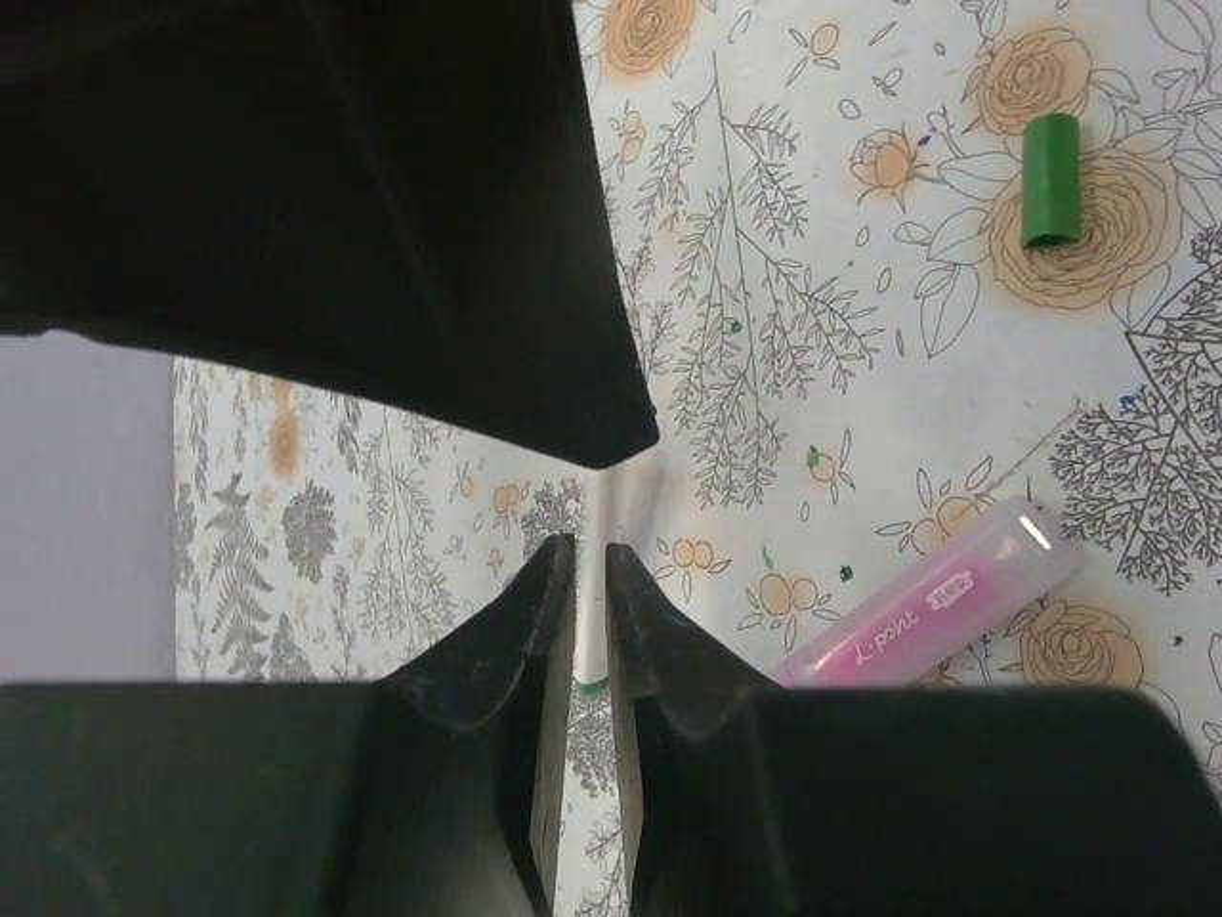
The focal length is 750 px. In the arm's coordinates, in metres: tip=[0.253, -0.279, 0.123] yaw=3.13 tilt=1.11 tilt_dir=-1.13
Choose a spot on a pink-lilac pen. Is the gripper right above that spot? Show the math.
Pink-lilac pen: at (1012, 554)
Spot straight below the gripper: (819, 541)
Offset right in the image ≈ 0.056 m
Offset up in the image ≈ -0.001 m
Image right, in the arm's axes = (cos(yaw), sin(yaw)) = (cos(3.13), sin(3.13)) = (-1.000, 0.012)
Image up, in the arm's axes = (-sin(yaw), cos(yaw)) = (-0.012, -1.000)
Move = offset right × image right + offset up × image up = 0.056 × (-1.000, 0.012) + (-0.001) × (-0.012, -1.000) = (-0.056, 0.002) m
Target = tip + move = (0.253, -0.279) + (-0.056, 0.002) = (0.197, -0.277) m
Length of the move = √((-0.056)² + 0.002²) = 0.056 m
Lined up (within 0.02 m)? 0.056 ≥ 0.02, so no
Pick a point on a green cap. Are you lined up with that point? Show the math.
Green cap: at (1051, 138)
Spot straight below the gripper: (819, 541)
Offset right in the image ≈ 0.067 m
Offset up in the image ≈ 0.100 m
Image right, in the arm's axes = (cos(yaw), sin(yaw)) = (cos(3.13), sin(3.13)) = (-1.000, 0.012)
Image up, in the arm's axes = (-sin(yaw), cos(yaw)) = (-0.012, -1.000)
Move = offset right × image right + offset up × image up = 0.067 × (-1.000, 0.012) + 0.100 × (-0.012, -1.000) = (-0.068, -0.099) m
Target = tip + move = (0.253, -0.279) + (-0.068, -0.099) = (0.185, -0.378) m
Length of the move = √((-0.068)² + (-0.099)²) = 0.120 m
Lined up (within 0.02 m)? 0.120 ≥ 0.02, so no
